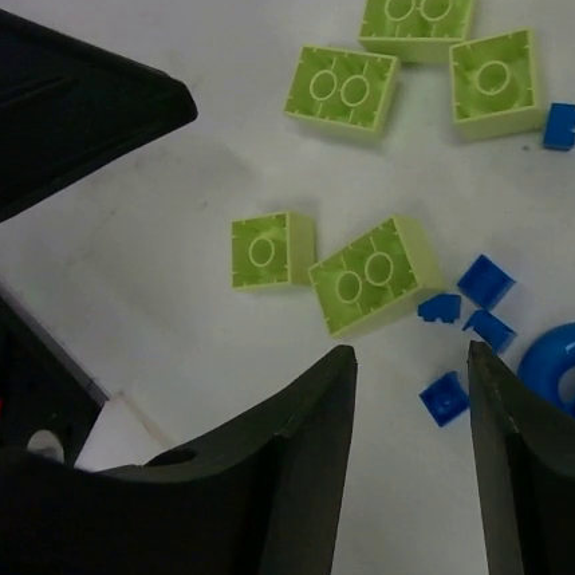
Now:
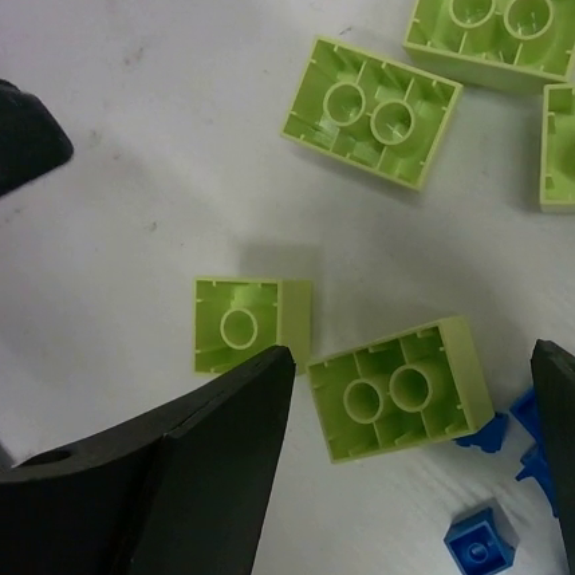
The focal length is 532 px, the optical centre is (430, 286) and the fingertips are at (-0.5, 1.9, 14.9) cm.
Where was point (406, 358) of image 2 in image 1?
[374, 248]
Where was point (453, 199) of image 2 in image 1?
[408, 144]
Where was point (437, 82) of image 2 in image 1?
[381, 58]
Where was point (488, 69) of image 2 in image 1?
[414, 43]
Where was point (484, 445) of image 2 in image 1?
[443, 317]
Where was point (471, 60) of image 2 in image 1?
[402, 40]
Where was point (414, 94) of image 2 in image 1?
[369, 71]
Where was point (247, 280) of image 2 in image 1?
[265, 215]
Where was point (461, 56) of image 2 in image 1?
[395, 39]
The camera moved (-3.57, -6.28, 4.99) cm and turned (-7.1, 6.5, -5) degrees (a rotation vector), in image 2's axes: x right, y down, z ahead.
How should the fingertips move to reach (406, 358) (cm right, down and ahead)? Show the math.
Same point in image 1: (374, 248)
Lens distortion: small
Without the rotation = (374, 248) rotated by (7.1, -6.5, 5) degrees = (317, 172)
Disparity in y = 172 - 358 = -186 px
Pixels from centre = 172 - 286 = -114 px
Depth = (focal length · move down - pixels from centre · move ahead) / disparity = (532 · (-6.28) - (-114) · 4.99) / (-186) = (-3340.96 - (-568.86)) / (-186) = -2772.1 / (-186) = 14.9 cm
Right of the camera = (x - centre x) · depth / focal length = (406 - 430) · 14.9 / 532 = -0.7 cm
Down from the camera = (y - centre y) · depth / focal length = (358 - 286) · 14.9 / 532 = 2.0 cm
From the fingertips = (right, down, depth) - fingertips = (-0.7, 2.0, 14.9) - (-0.5, 1.9, 14.9) = (-0.2, 0.1, 0.0) cm
Is that point where the fingertips would close? yes
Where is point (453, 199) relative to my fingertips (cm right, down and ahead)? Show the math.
Same point in image 1: (408, 144)
Lens distortion: small
Without the rotation = (408, 144) rotated by (7.1, -6.5, 5) degrees = (361, 65)
Disparity in y = 65 - 199 = -134 px
Pixels from centre = 65 - 286 = -221 px
Depth = (focal length · move down - pixels from centre · move ahead) / disparity = (532 · (-6.28) - (-221) · 4.99) / (-134) = (-3340.96 - (-1102.79)) / (-134) = -2238.17 / (-134) = 16.7 cm
Right of the camera = (x - centre x) · depth / focal length = (453 - 430) · 16.7 / 532 = 0.7 cm
Down from the camera = (y - centre y) · depth / focal length = (199 - 286) · 16.7 / 532 = -2.7 cm
From the fingertips = (right, down, depth) - fingertips = (0.7, -2.7, 16.7) - (-0.5, 1.9, 14.9) = (1.2, -4.6, 1.8) cm
Is that point where the fingertips would close? no
